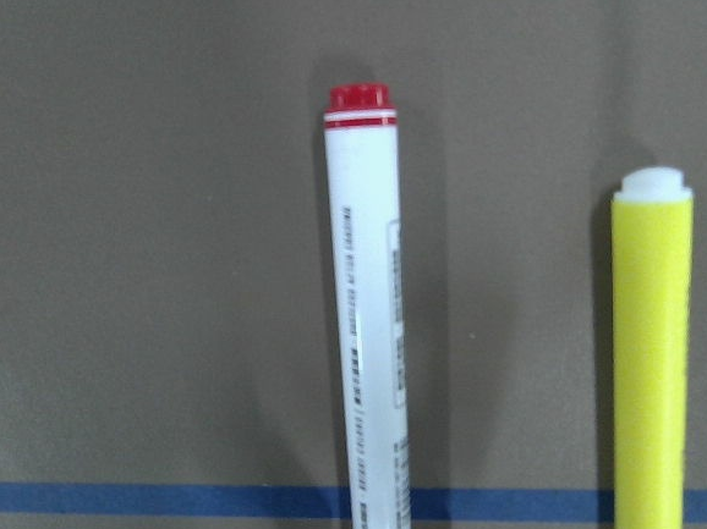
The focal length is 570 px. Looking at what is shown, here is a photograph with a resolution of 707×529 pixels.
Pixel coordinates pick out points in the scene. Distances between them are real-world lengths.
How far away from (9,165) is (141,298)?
0.149ft

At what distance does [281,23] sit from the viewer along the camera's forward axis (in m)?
0.128

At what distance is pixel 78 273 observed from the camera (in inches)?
5.70

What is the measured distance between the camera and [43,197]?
0.462ft

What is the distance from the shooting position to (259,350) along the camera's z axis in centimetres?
14.7

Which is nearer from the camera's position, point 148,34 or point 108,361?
point 148,34

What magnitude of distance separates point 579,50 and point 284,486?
13.2 cm

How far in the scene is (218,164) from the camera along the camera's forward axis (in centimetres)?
13.6

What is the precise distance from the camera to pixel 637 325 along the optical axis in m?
0.127

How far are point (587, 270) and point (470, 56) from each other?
0.186ft

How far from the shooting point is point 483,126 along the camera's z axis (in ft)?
0.426

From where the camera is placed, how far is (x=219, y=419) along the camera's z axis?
0.499ft

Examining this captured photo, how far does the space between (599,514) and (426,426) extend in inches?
2.07

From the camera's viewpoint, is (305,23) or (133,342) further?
(133,342)

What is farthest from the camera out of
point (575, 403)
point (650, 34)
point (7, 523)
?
point (7, 523)

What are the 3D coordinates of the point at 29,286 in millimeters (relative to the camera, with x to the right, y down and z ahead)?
(-84, 6, 147)

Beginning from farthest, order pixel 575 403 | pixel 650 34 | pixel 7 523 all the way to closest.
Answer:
pixel 7 523
pixel 575 403
pixel 650 34

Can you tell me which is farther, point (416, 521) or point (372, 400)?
point (416, 521)

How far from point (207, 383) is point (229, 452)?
0.021 meters

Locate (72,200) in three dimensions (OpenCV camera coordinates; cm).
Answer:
(-7.0, -1.6, 14.0)

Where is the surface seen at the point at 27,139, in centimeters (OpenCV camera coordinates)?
(-7.9, -3.0, 13.8)

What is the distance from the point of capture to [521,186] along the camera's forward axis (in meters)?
0.132
